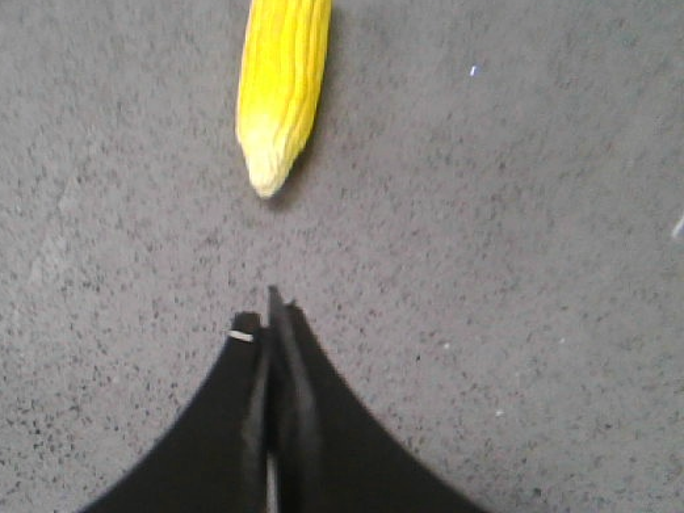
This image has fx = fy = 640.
The corn at pixel (285, 46), left or right of the fingertips, and how much? Give it in metres.
Answer: 0.01 right
how far in front of the tool tip is the corn at pixel (285, 46), along the approach
Give it in metres.
Answer: 0.26
